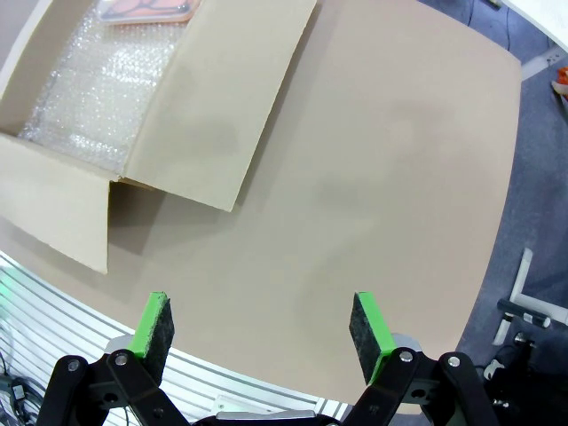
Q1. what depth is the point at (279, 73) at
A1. 35.3 cm.

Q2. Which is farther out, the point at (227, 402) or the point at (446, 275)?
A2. The point at (227, 402).

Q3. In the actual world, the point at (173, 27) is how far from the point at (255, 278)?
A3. 35.7 cm.

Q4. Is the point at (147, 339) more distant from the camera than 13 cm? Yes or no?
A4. No.

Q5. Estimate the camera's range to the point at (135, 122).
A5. 37.3 cm.

